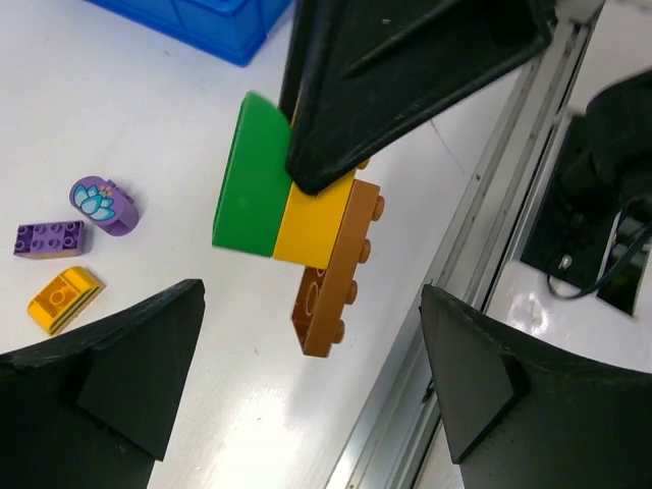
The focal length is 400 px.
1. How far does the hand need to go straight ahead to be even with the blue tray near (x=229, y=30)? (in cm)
37 cm
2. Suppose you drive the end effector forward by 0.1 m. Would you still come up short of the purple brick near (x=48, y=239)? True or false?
true
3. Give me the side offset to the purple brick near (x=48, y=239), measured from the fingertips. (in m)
left 0.27 m
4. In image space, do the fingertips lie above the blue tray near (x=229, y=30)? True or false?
false
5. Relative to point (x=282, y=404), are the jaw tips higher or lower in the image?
higher
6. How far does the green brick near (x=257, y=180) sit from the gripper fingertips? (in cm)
5 cm
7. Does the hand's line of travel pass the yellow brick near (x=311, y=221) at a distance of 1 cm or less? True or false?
false
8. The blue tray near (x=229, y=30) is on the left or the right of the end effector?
left
